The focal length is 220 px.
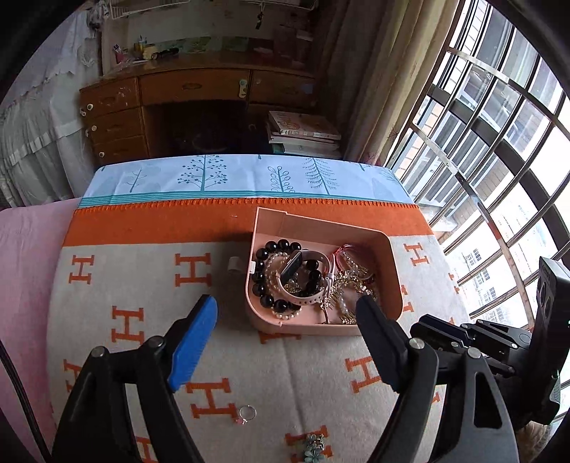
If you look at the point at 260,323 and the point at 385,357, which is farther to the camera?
the point at 260,323

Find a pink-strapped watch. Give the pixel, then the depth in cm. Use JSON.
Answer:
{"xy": [303, 259], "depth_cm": 25.9}

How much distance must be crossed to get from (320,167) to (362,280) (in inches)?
9.58

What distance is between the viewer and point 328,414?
17.4 cm

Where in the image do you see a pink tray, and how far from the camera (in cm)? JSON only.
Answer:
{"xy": [395, 278], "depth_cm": 23.5}

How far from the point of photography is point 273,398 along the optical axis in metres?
0.177

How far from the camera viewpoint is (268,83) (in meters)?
0.743

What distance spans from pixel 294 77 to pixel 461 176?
74.4 cm

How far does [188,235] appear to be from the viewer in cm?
26.4

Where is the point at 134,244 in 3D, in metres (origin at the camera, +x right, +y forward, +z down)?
(-0.195, 0.239, 0.003)

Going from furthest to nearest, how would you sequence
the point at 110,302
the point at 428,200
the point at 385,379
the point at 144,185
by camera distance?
1. the point at 428,200
2. the point at 144,185
3. the point at 110,302
4. the point at 385,379

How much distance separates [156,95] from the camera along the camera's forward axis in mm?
664

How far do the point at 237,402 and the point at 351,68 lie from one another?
1012 mm

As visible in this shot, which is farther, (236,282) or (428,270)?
(428,270)

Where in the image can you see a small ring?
[247,413]

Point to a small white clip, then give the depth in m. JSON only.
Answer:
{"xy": [234, 264], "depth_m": 0.223}

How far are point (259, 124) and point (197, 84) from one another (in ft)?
1.150

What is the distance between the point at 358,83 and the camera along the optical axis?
626mm

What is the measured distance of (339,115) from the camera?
0.778 meters

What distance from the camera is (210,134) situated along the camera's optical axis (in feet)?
3.685

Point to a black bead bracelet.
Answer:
[278,245]

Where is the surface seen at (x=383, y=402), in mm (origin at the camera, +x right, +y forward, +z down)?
(117, 185, 189)

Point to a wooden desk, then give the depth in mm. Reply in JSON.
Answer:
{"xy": [200, 89], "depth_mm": 702}
